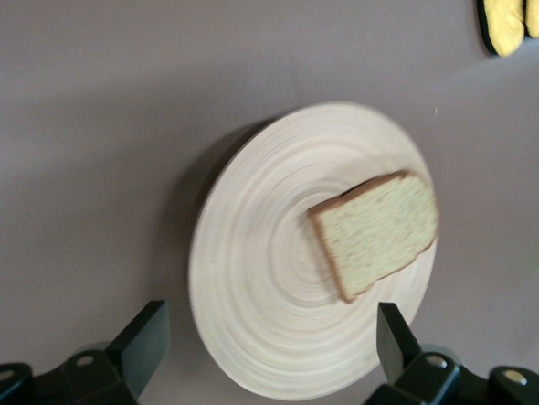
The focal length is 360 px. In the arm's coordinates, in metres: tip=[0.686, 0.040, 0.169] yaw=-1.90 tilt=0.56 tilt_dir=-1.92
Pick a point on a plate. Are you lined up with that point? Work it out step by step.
Plate: at (277, 327)
Where the gripper would land: (188, 254)
Gap right in the picture ≈ 0.091 m
Gap up in the picture ≈ -0.097 m
Picture right, in the arm's axes = (cos(yaw), sin(yaw)) = (cos(-1.90), sin(-1.90)) = (-0.323, -0.946)
Picture up, in the arm's axes = (-sin(yaw), cos(yaw)) = (0.946, -0.323)
Move = gap right × picture right + gap up × picture up = 0.091 × (-0.323, -0.946) + (-0.097) × (0.946, -0.323) = (-0.121, -0.055) m
New position = tip + move = (0.686, 0.040) + (-0.121, -0.055) = (0.565, -0.015) m
Length of the move = √((-0.121)² + (-0.055)²) = 0.133 m
Lined up (within 0.02 m)? 0.133 ≥ 0.02, so no
